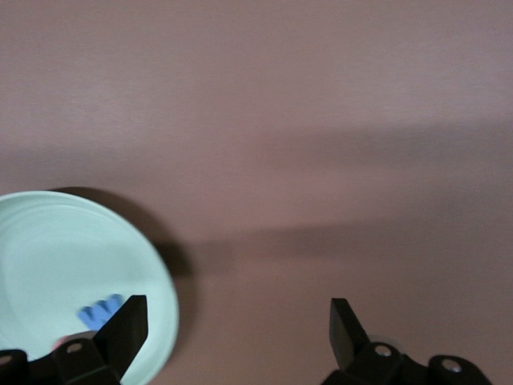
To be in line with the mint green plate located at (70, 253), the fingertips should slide 157 millimetres left.
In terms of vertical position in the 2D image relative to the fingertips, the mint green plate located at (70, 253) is further up.
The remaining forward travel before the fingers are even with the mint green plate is 108 millimetres.
